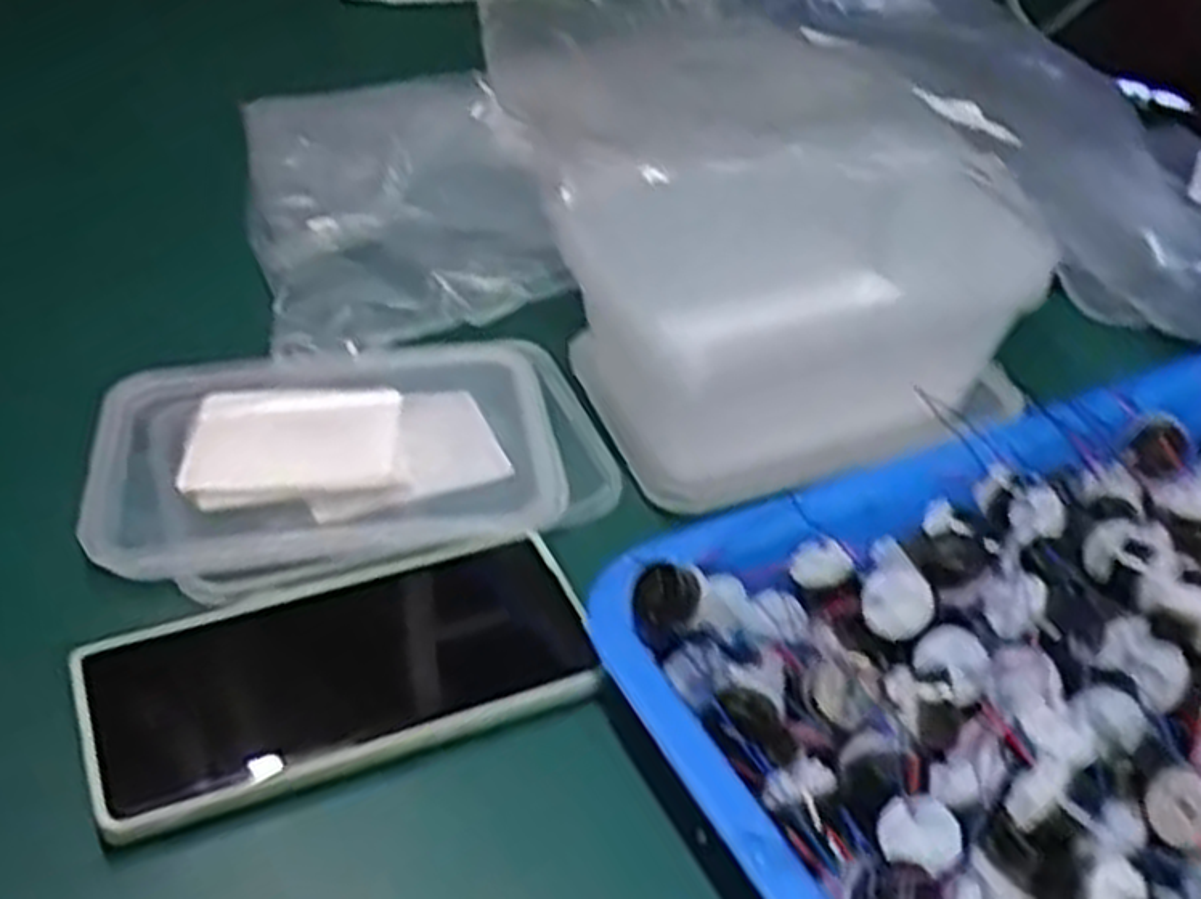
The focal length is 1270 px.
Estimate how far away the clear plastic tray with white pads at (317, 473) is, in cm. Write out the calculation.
Edge pixels: (76, 524), (617, 462)
Physical size ≈ 21.3 cm
Apparent size = √((617 - 76)² + (524 - 462)²) = 545 px
Depth = focal length · physical size / apparent size = 1270 · 21.3 / 545 = 49.6 cm
